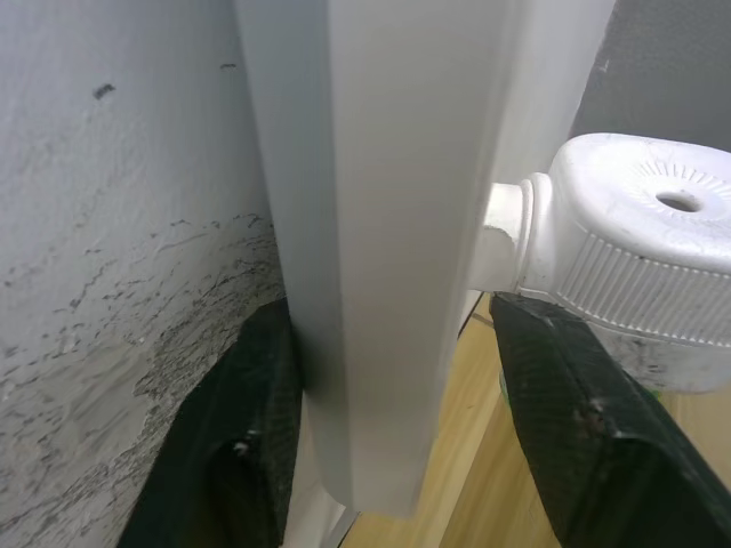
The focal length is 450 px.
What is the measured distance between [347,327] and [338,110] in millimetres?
36

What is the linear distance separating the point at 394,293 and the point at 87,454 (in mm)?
66

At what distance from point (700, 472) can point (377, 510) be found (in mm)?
90

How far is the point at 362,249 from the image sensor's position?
6.5cm

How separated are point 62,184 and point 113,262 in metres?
0.015

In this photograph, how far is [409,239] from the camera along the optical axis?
6.3cm

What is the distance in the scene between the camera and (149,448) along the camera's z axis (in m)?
0.097

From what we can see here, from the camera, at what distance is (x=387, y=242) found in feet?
0.208

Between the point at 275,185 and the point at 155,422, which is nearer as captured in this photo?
the point at 275,185

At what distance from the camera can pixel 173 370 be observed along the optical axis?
94 millimetres

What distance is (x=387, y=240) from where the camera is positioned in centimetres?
6.3

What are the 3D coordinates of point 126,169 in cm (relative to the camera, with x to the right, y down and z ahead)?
(-3.6, -1.6, 6.7)

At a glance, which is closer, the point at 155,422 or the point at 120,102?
the point at 120,102

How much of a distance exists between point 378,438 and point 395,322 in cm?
3.7

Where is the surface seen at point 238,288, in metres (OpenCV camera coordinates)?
(-0.028, 0.003, 0.101)

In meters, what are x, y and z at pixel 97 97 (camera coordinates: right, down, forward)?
(-0.037, -0.024, 0.061)

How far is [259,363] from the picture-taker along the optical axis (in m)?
0.068

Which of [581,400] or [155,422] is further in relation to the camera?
[155,422]

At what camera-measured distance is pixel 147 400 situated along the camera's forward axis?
9.1cm

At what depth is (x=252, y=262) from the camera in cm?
10.2

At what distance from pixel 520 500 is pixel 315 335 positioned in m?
0.312
